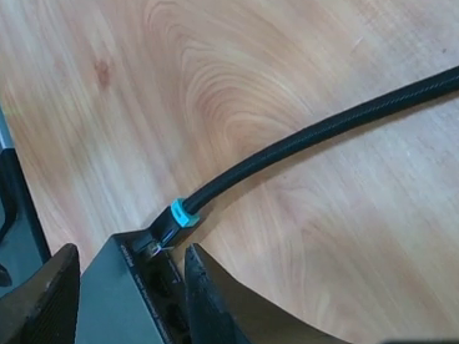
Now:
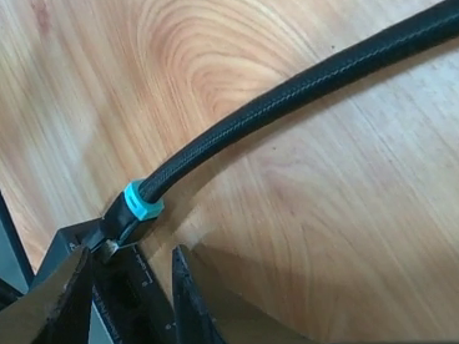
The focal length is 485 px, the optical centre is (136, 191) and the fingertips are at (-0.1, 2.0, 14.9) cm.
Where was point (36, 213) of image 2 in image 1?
[73, 232]
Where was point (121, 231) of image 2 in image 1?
[163, 236]
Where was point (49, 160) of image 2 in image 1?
[94, 188]
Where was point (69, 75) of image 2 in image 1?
[123, 121]
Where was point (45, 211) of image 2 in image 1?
[83, 229]
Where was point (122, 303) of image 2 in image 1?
[159, 293]
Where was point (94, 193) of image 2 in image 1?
[134, 214]
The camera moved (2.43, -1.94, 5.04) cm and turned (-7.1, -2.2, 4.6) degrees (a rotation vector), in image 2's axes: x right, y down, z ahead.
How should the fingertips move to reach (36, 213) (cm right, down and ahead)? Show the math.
Match in image 1: (73, 232)
Lens distortion: small
With the camera's turn undone = (73, 232) rotated by (7.1, 2.2, -4.6) degrees = (93, 176)
Shift in x = 93 − 36 = 57 px
Pixels from centre = 93 − 136 = -43 px
Depth = (focal length × move right − pixels from centre × move ahead) / shift = (485 × 2.43 − (-43) × 5.04) / 57 = (1178.55 − (-216.72)) / 57 = 1395.27 / 57 = 24.5 cm
Right of the camera = (x − centre x) × depth / focal length = (36 − 136) × 24.5 / 485 = -5.1 cm
Down from the camera = (y − centre y) × depth / focal length = (213 − 191) × 24.5 / 485 = 1.1 cm
Offset = (right, down, depth) − fingertips = (-5.1, 1.1, 24.5) − (-0.1, 2.0, 14.9) = (-5.0, -0.9, 9.6) cm
Is that point where the fingertips would close? no
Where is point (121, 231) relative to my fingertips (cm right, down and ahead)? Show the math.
Match in image 1: (163, 236)
Lens distortion: small
With the camera's turn undone = (163, 236) rotated by (7.1, 2.2, -4.6) degrees = (183, 173)
Shift in x = 183 − 121 = 62 px
Pixels from centre = 183 − 136 = 47 px
Depth = (focal length × move right − pixels from centre × move ahead) / shift = (485 × 2.43 − 47 × 5.04) / 62 = (1178.55 − 236.88) / 62 = 941.67 / 62 = 15.2 cm
Right of the camera = (x − centre x) × depth / focal length = (121 − 136) × 15.2 / 485 = -0.5 cm
Down from the camera = (y − centre y) × depth / focal length = (231 − 191) × 15.2 / 485 = 1.3 cm
Offset = (right, down, depth) − fingertips = (-0.5, 1.3, 15.2) − (-0.1, 2.0, 14.9) = (-0.4, -0.7, 0.3) cm
Is that point where the fingertips would close? maybe
